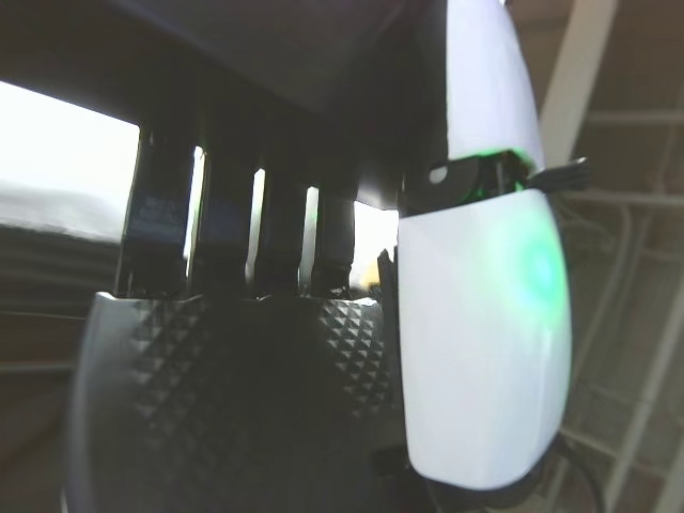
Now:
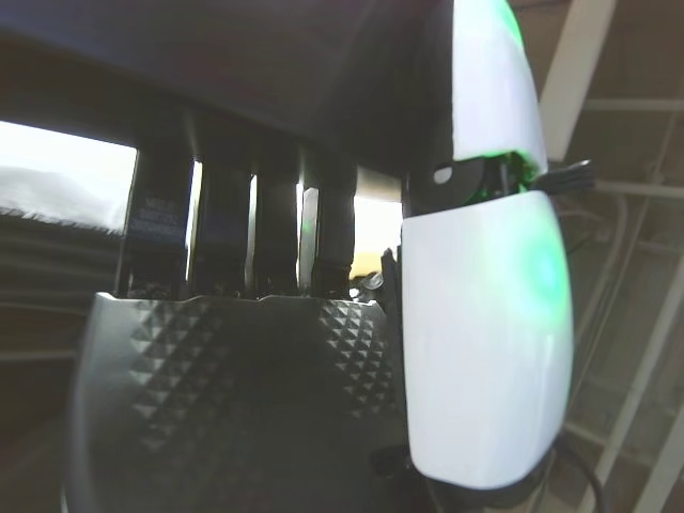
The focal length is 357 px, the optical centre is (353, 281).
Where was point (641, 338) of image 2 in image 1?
[649, 347]
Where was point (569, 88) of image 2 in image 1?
[569, 102]
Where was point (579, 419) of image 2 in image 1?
[590, 431]
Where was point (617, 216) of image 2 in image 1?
[621, 226]
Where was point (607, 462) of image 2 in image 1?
[619, 474]
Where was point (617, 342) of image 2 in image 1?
[625, 352]
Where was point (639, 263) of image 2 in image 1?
[645, 272]
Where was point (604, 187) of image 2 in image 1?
[607, 198]
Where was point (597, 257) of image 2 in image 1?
[603, 267]
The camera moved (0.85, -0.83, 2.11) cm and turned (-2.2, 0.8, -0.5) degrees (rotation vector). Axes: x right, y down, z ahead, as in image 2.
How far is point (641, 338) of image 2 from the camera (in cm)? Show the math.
Same point in image 1: (649, 347)
Lens distortion: too large to triangulate
Estimated depth ~ 195.9 cm
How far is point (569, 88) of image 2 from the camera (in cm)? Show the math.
Same point in image 1: (569, 102)
Lens distortion: small
With the camera's turn undone = (569, 102) rotated by (2.2, -0.8, 0.5) degrees = (568, 88)
Disparity in x = 568 - 569 = -1 px, too small to triangulate
Estimated depth ~ 174.9 cm
